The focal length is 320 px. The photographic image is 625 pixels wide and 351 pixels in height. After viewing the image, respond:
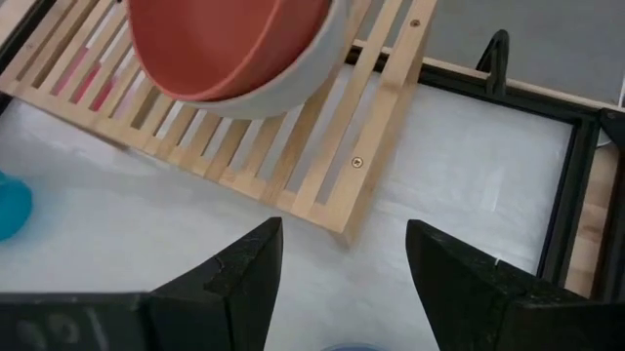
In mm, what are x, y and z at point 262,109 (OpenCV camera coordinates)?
(-36, -45, 209)

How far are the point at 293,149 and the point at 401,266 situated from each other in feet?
0.75

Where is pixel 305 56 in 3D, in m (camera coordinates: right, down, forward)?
(-0.006, -0.070, 0.183)

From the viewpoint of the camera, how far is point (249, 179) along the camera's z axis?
265 mm

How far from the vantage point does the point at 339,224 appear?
24.3 centimetres

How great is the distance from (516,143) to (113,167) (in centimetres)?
60.6

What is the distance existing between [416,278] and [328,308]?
1.079ft

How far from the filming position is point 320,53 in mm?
192

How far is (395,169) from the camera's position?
0.43 metres

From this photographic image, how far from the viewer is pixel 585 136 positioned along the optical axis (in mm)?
384

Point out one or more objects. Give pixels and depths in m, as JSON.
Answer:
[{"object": "black frame rail", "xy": [566, 196], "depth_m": 0.364}, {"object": "white bowl", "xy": [293, 90], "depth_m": 0.202}]

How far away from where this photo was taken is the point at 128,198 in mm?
486

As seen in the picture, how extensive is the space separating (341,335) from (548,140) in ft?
1.21

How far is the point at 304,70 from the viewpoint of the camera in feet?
0.63

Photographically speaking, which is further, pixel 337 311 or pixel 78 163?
pixel 78 163

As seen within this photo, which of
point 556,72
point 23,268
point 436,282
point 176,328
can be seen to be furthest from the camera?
point 556,72

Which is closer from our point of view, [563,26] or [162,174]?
[162,174]

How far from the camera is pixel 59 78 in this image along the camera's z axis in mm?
339
